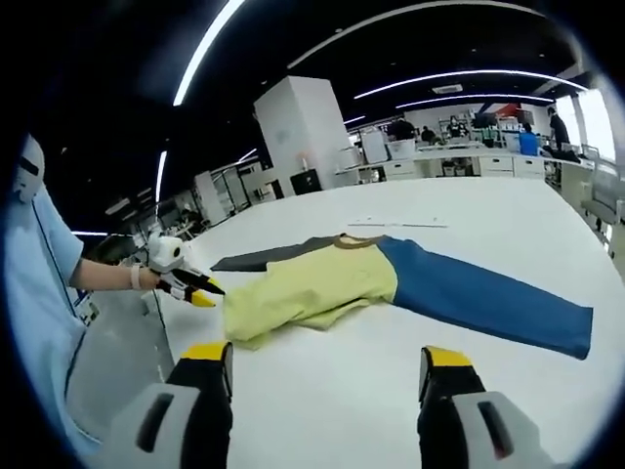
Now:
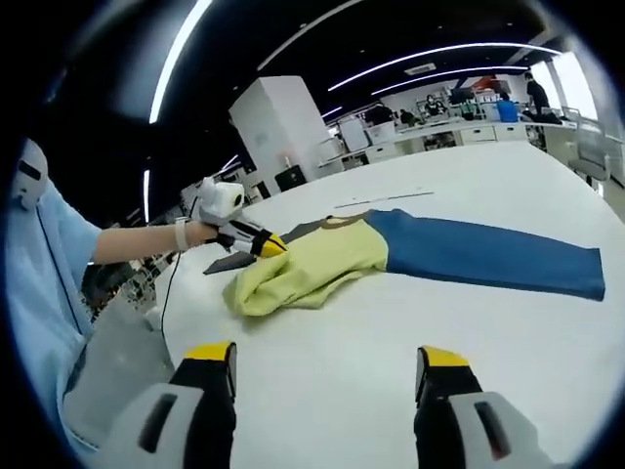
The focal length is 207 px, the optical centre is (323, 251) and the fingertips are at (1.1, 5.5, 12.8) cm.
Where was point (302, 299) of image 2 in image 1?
[310, 319]
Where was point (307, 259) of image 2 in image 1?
[317, 277]
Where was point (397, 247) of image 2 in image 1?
[406, 281]
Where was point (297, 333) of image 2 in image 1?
[302, 352]
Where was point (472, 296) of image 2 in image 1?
[470, 341]
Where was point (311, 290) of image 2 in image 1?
[319, 311]
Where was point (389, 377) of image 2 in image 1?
[389, 407]
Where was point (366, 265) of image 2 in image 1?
[375, 295]
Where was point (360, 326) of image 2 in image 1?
[363, 355]
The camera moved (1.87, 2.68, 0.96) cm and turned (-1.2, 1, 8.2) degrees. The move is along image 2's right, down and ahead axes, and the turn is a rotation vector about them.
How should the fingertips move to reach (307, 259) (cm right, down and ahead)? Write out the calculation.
Match in image 1: (317, 277)
Lens distortion: small
Corrected for the turn = (317, 277) rotated by (1.2, -1, -8.2) degrees = (317, 273)
Disparity in y = 273 − 259 = 14 px
Pixels from centre = 273 − 251 = 22 px
Depth = (focal length × move down − pixels from centre × move ahead) / disparity = (207 × 2.68 − 22 × 0.96) / 14 = (554.76 − 21.12) / 14 = 533.64 / 14 = 38.1 cm
Right of the camera = (x − centre x) × depth / focal length = (307 − 323) × 38.1 / 207 = -2.9 cm
Down from the camera = (y − centre y) × depth / focal length = (259 − 251) × 38.1 / 207 = 1.5 cm
From the fingertips = (right, down, depth) − fingertips = (-2.9, 1.5, 38.1) − (1.1, 5.5, 12.8) = (-4.0, -4.0, 25.3) cm
Is that point where the fingertips would close? no
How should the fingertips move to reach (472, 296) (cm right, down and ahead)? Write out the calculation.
Match in image 1: (470, 341)
Lens distortion: too large to triangulate
Estimated depth ≈ 16.5 cm
Right of the camera ≈ 14.9 cm
Down from the camera ≈ 4.5 cm
From the fingertips = (right, down, depth) − fingertips = (14.9, 4.5, 16.5) − (1.1, 5.5, 12.8) = (13.8, -1.0, 3.7) cm
Is that point where the fingertips would close? no
